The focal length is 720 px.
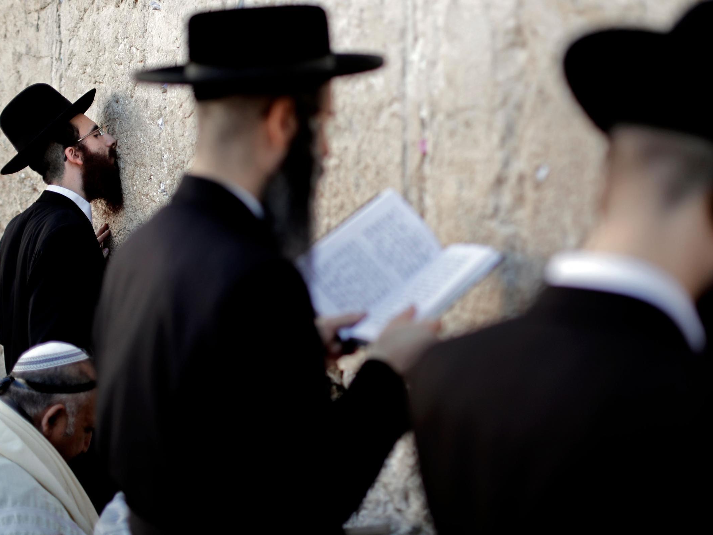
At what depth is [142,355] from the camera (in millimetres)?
1295

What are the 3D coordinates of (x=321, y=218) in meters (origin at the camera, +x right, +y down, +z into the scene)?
(-0.10, -0.15, 2.18)

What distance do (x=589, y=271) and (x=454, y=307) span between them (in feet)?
3.05

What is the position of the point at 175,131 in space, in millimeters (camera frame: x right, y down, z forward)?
(-727, -547, 2921)

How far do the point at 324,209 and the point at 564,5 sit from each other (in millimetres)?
923

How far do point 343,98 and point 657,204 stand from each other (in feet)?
4.19

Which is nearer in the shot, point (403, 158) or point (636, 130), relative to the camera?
point (636, 130)

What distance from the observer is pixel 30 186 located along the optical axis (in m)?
4.43

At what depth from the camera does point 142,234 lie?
1387 millimetres

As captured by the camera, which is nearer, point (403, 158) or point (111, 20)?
point (403, 158)

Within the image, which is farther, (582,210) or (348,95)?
(348,95)

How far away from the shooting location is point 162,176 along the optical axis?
308 cm

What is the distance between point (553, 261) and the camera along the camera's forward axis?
1.59 m

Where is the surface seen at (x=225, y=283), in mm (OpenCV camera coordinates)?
(-216, 26, 1198)

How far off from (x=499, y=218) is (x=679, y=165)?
0.78m

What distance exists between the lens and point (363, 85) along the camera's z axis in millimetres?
2002

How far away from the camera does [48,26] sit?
4.11 metres

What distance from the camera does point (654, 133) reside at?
93 cm

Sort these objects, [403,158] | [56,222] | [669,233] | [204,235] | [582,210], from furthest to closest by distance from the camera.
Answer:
[56,222] → [403,158] → [582,210] → [204,235] → [669,233]

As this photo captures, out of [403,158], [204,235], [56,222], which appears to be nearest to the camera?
[204,235]

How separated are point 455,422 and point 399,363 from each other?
33cm

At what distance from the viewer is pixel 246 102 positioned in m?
1.36

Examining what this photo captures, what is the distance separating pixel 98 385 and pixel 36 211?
238 centimetres
